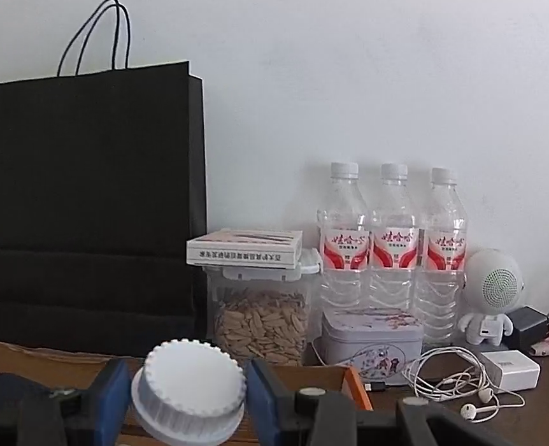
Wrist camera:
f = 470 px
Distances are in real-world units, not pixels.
How far is it from pixel (196, 85) over to pixel (71, 373)? Reply in plain English. -> They're about 32.0 cm apart.
Which is further off, pixel (196, 85) or pixel (118, 64)? Reply in plain English. -> Pixel (118, 64) lies farther out.
I'm trying to figure out if pixel (214, 153) or pixel (76, 166) is closer to the camera. Which? Reply in plain English. -> That's pixel (76, 166).
